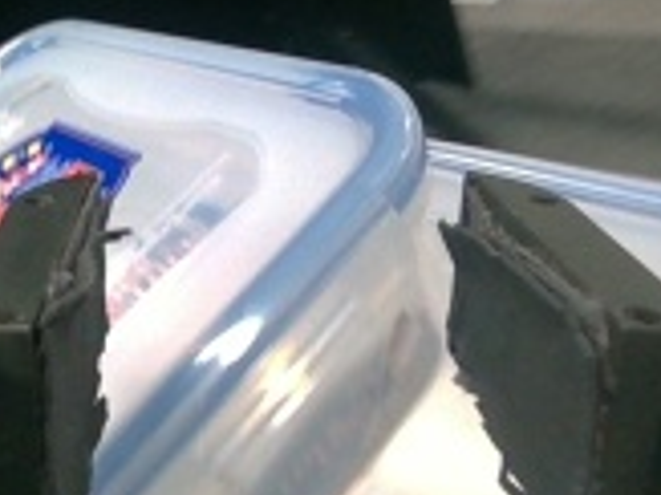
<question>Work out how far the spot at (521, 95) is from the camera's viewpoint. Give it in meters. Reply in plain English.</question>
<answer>The spot at (521, 95) has a depth from the camera of 1.454 m.</answer>
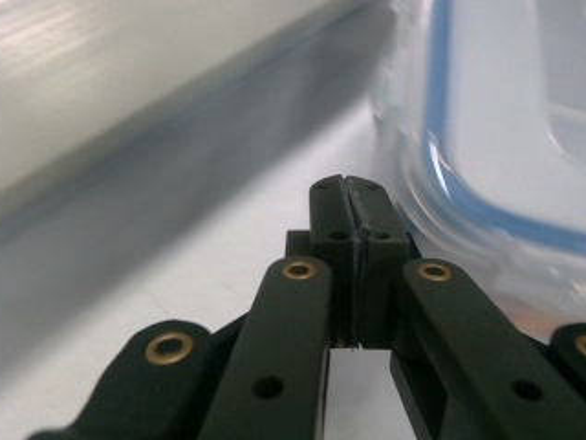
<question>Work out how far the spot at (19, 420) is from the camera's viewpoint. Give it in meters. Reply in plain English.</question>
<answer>The spot at (19, 420) has a depth from the camera of 0.103 m.</answer>
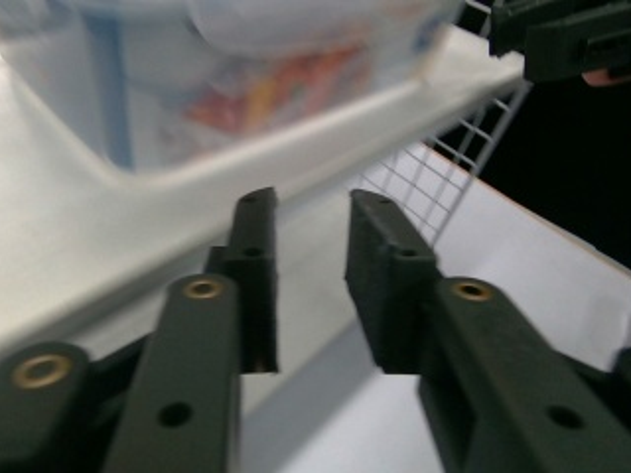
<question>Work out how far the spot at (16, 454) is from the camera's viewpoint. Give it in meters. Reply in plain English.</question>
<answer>The spot at (16, 454) has a depth from the camera of 0.043 m.</answer>
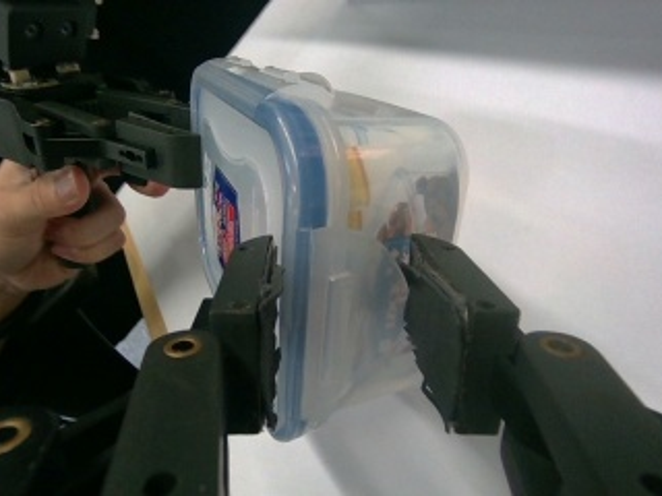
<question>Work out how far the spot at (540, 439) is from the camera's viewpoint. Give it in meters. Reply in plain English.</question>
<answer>The spot at (540, 439) has a depth from the camera of 0.066 m.</answer>
